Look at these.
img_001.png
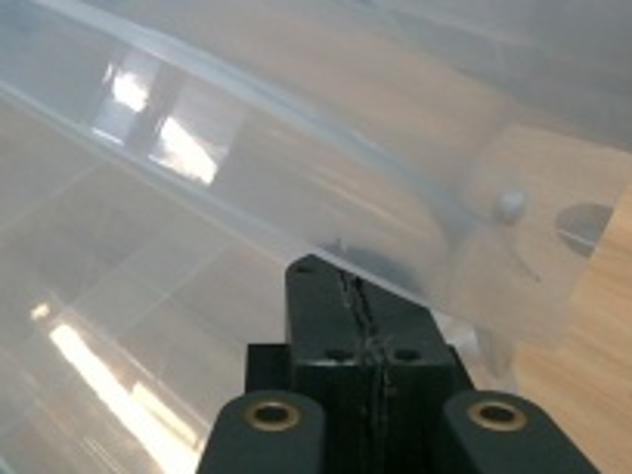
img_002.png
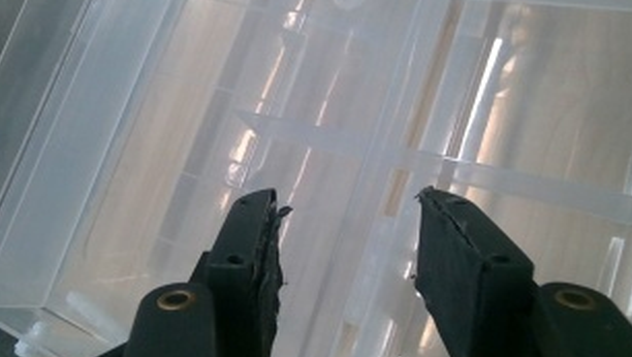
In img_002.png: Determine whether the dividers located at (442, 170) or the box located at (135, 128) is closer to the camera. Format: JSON {"value": "dividers"}
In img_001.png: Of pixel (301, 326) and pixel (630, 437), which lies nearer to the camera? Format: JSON {"value": "pixel (301, 326)"}
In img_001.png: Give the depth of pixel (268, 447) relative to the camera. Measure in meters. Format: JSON {"value_m": 0.067}
